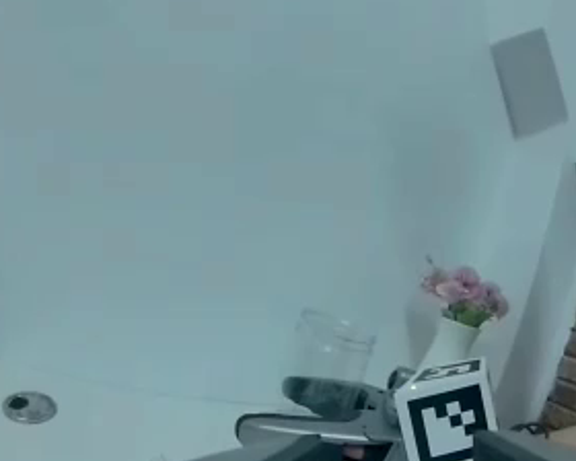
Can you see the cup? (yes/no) Yes
